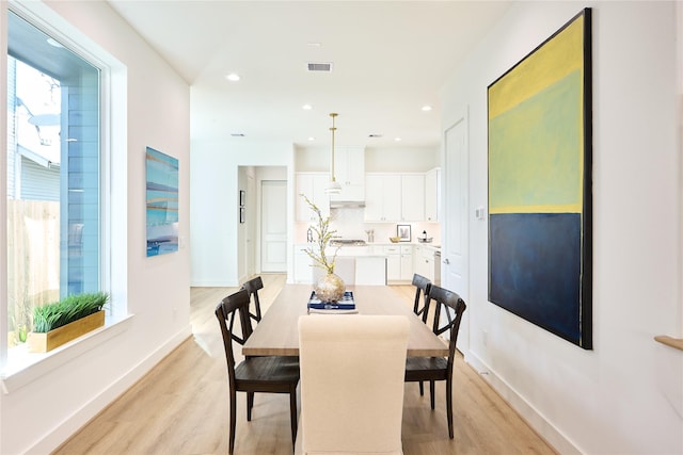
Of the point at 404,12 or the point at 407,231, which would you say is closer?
the point at 404,12

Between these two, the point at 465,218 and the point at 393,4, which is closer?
the point at 393,4

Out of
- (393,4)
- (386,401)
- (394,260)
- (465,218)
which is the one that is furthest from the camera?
(394,260)

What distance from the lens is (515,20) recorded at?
8.67 feet

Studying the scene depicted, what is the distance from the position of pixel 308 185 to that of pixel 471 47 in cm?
486

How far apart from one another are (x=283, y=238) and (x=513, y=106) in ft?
23.9

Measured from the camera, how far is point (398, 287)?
751 cm

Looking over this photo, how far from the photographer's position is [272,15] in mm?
2822

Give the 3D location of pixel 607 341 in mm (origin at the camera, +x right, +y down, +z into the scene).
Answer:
(1275, 547, 1771)

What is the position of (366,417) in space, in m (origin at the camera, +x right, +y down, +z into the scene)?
(0.10, 0.76, 1.49)

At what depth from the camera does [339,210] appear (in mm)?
8062

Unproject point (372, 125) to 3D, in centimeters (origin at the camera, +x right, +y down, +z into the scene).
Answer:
(52, -168, 608)

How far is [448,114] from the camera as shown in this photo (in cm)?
406

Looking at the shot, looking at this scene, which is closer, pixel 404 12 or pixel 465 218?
pixel 404 12

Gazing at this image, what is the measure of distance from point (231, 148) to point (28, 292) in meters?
5.60

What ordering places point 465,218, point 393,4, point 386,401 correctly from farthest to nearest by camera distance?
point 465,218 > point 393,4 > point 386,401

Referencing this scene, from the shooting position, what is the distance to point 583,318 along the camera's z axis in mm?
1900

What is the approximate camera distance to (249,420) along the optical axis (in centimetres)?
244

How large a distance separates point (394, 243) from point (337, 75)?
4.46 m

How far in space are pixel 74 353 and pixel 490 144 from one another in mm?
3278

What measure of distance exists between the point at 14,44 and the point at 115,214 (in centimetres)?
127

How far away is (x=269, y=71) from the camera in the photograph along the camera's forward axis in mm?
3902

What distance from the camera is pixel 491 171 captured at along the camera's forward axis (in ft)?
9.62
